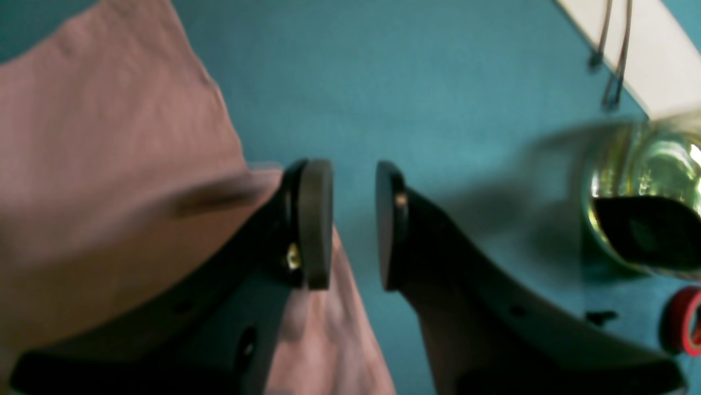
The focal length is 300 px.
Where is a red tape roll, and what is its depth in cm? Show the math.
Pixel: (685, 302)
Edges: (684, 288), (684, 351)
Span in pixels = 351 − 288 = 63 px
Physical span ≈ 4.1 cm
Distance = focal length × physical span ÷ span in pixels = 300 × 4.1 ÷ 63 = 19.5 cm
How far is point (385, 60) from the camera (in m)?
0.185
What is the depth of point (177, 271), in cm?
16.9
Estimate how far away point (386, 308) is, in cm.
18.2
